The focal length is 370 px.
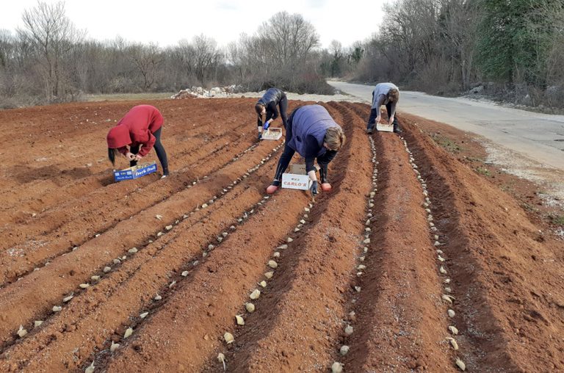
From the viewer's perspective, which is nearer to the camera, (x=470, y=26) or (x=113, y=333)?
(x=113, y=333)

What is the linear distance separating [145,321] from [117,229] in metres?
1.88

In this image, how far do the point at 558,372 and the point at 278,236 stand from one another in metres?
2.88

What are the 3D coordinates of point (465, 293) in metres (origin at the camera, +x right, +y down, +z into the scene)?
(1.70, 0.99, 3.46)

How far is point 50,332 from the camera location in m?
2.89

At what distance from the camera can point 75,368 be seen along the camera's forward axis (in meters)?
2.69

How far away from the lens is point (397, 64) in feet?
146

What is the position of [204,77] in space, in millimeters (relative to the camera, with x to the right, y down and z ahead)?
(-9056, -12748, 43500)

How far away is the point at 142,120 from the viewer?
19.1 feet

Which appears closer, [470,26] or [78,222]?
[78,222]

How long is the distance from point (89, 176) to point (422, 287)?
18.9 feet

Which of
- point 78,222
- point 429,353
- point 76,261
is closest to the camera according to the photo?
point 429,353

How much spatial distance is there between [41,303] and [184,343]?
1.50 m

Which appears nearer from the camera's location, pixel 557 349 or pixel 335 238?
pixel 557 349

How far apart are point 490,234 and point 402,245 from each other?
110cm

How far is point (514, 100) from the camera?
19578 mm

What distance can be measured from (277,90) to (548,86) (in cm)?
1686

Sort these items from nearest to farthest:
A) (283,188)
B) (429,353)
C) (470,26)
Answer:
(429,353) < (283,188) < (470,26)

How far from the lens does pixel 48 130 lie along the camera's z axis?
434 inches

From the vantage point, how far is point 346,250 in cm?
421

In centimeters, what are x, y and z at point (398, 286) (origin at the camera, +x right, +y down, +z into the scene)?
(107, 92, 342)

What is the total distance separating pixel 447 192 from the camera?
5.69m

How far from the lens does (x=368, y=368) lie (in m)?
2.54
